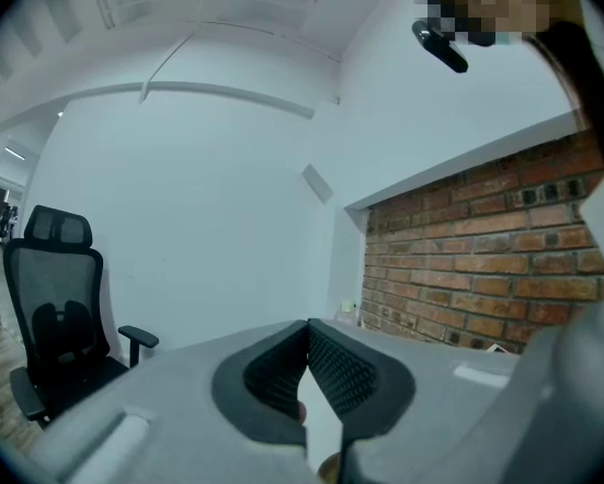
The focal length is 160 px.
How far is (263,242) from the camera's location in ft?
2.816

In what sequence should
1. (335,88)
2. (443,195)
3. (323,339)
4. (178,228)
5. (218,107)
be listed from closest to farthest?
(323,339)
(443,195)
(178,228)
(218,107)
(335,88)

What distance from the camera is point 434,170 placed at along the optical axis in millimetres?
401

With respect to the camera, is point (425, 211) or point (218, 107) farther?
point (218, 107)

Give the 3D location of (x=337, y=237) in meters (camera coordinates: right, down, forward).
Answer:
(0.182, -0.023, 0.846)

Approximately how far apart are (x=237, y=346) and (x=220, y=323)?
857mm

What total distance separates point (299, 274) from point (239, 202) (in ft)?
1.661

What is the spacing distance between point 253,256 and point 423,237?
0.775m

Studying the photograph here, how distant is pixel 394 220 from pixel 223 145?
3.268ft

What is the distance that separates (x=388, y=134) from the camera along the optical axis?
1.851 feet

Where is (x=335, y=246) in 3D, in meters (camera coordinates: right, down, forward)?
(0.175, 0.023, 0.839)

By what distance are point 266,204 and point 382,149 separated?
24.63 inches

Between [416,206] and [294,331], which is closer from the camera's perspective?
[294,331]

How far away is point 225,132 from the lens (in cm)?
82.5

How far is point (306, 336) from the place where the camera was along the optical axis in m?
0.099

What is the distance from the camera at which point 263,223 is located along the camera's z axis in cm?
86.8

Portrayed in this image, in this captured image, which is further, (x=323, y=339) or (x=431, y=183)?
(x=431, y=183)

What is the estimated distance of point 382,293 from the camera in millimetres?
703

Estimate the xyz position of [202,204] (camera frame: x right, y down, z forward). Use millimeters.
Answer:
(-516, -191, 776)

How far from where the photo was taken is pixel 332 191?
869 millimetres

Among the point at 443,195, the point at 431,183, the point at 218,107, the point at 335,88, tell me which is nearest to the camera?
the point at 443,195

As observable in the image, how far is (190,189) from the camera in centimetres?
75.9

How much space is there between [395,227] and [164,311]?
1196mm
